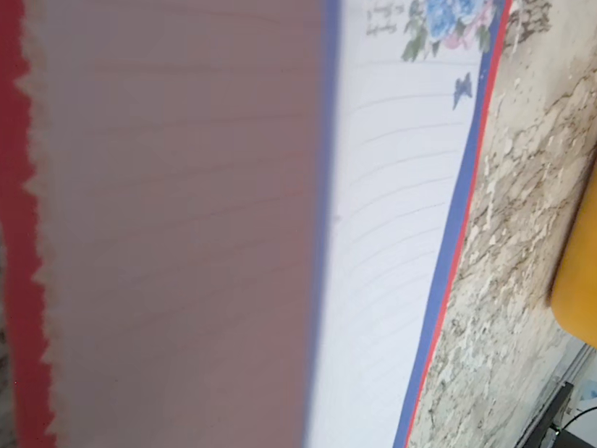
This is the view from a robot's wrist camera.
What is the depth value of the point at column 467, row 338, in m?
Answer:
0.261
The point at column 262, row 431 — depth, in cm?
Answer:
12.8
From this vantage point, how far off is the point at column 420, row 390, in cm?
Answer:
21.3
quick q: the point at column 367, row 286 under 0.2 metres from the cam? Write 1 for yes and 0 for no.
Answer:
1
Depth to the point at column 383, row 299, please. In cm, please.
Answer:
15.6
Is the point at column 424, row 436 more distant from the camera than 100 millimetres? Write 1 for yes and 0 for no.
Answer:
1
